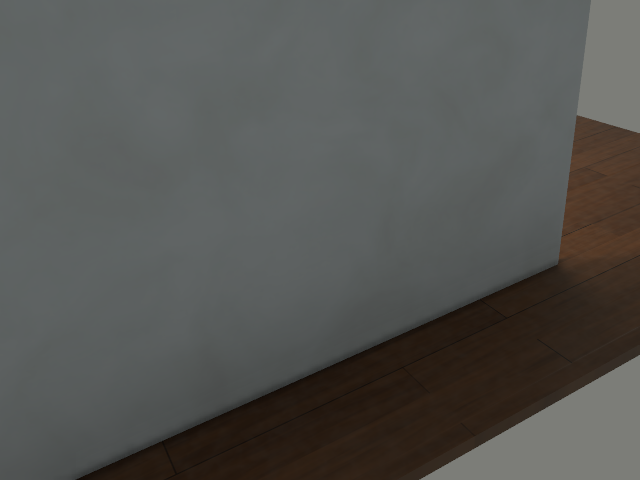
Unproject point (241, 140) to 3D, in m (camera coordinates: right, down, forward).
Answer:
(-0.195, -0.248, 1.511)

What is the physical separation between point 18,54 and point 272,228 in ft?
2.414

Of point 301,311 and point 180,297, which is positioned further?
point 301,311

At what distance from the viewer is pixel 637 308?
82.84 inches

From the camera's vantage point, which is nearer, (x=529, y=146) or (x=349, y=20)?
(x=349, y=20)

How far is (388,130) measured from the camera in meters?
1.720

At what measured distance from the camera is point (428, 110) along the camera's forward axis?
1.761 m

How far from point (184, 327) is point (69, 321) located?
299 mm

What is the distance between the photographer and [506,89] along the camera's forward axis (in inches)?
73.93

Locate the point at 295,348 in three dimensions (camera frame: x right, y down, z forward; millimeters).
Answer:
(-76, 336, 1881)

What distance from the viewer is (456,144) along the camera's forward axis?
6.129ft

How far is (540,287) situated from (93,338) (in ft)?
5.160

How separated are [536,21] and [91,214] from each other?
1388mm

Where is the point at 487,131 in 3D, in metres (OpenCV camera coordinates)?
(0.527, -0.341, 1.910)

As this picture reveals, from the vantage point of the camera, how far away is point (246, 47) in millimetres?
1422

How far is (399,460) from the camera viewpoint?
1.636 metres

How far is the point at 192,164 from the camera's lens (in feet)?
4.833

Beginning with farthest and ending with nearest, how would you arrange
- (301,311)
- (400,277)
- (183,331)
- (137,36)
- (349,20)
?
1. (400,277)
2. (301,311)
3. (183,331)
4. (349,20)
5. (137,36)

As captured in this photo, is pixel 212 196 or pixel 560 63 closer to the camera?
pixel 212 196

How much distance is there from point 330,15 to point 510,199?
963mm

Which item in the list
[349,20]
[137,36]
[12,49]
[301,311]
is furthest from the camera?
[301,311]

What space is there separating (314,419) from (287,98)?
92.6 cm

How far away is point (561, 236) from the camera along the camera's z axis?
2.561m
